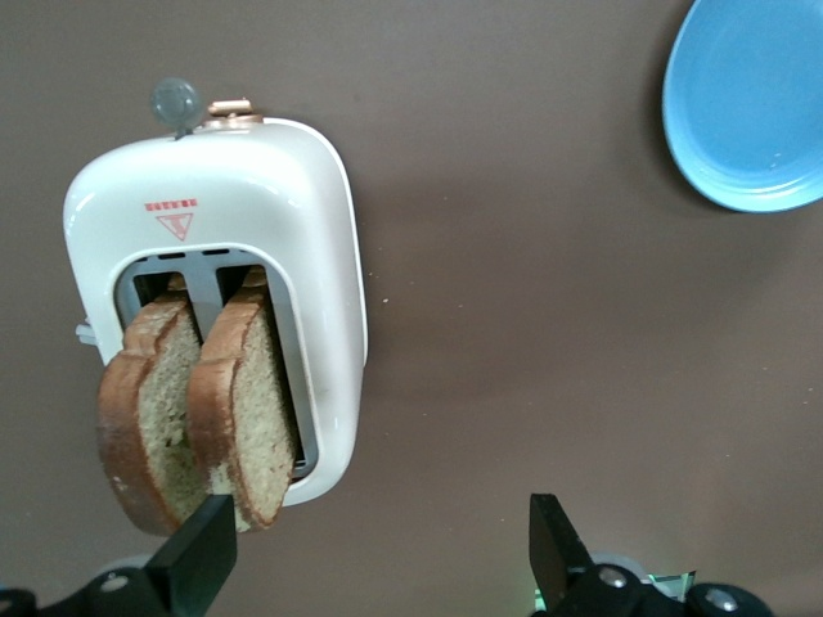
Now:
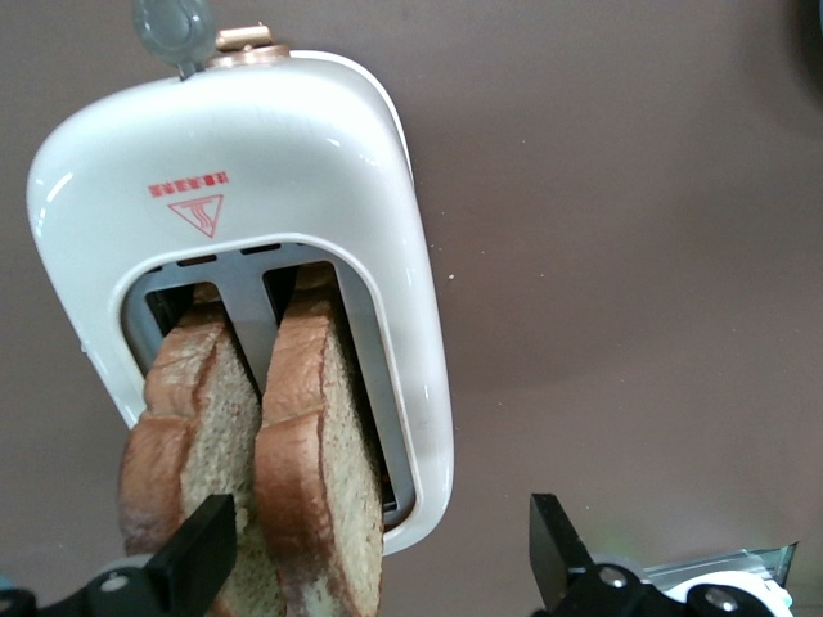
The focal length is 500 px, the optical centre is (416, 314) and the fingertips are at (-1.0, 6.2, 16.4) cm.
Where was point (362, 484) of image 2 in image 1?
[274, 431]
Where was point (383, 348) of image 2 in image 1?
[296, 330]
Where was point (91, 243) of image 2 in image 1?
[102, 239]
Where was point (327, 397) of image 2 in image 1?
[246, 353]
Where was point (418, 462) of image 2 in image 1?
[320, 423]
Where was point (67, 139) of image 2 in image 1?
[95, 171]
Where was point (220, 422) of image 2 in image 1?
[172, 366]
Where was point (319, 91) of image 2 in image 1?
[263, 153]
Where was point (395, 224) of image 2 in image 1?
[308, 243]
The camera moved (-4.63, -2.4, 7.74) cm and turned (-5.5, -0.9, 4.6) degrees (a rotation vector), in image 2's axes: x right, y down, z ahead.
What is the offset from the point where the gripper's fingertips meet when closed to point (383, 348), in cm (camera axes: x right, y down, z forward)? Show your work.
Match in image 1: (296, 330)
Lens distortion: small
With the camera's turn undone = (296, 330) rotated by (5.5, 0.9, -4.6) degrees = (304, 291)
Disparity in x = 304 - 383 = -79 px
Pixels from centre = 304 - 416 = -112 px
Depth = (focal length * move right - pixels from centre * move ahead) / disparity = (500 * (-4.63) - (-112) * 7.74) / (-79) = (-2315 - (-866.88)) / (-79) = -1448.12 / (-79) = 18.3 cm
Right of the camera = (x - centre x) * depth / focal length = (383 - 416) * 18.3 / 500 = -1.2 cm
Down from the camera = (y - centre y) * depth / focal length = (348 - 314) * 18.3 / 500 = 1.2 cm
Offset = (right, down, depth) - fingertips = (-1.2, 1.2, 18.3) - (-1.0, 6.2, 16.4) = (-0.2, -5.0, 1.9) cm
If I closed now, would that point be between the fingertips? no
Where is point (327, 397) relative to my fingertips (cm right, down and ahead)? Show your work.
Match in image 1: (246, 353)
Lens distortion: small
With the camera's turn undone = (246, 353) rotated by (5.5, 0.9, -4.6) degrees = (257, 318)
Disparity in y = 318 - 397 = -79 px
Pixels from centre = 318 - 314 = 4 px
Depth = (focal length * move down - pixels from centre * move ahead) / disparity = (500 * (-2.4) - 4 * 7.74) / (-79) = (-1200 - 30.96) / (-79) = -1230.96 / (-79) = 15.6 cm
Right of the camera = (x - centre x) * depth / focal length = (327 - 416) * 15.6 / 500 = -2.8 cm
Down from the camera = (y - centre y) * depth / focal length = (397 - 314) * 15.6 / 500 = 2.6 cm
Offset = (right, down, depth) - fingertips = (-2.8, 2.6, 15.6) - (-1.0, 6.2, 16.4) = (-1.8, -3.6, -0.8) cm
If I closed now, would that point be between the fingertips? no
